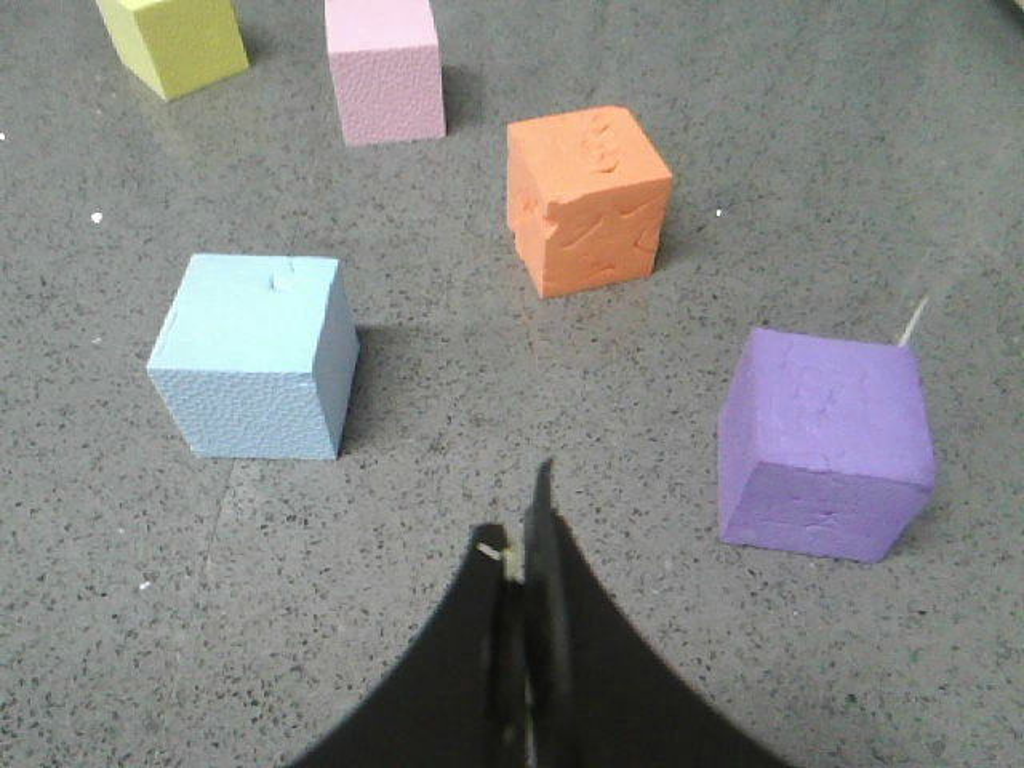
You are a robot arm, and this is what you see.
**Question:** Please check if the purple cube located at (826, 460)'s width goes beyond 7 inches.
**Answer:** nope

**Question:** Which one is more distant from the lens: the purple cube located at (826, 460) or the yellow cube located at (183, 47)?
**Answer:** the yellow cube

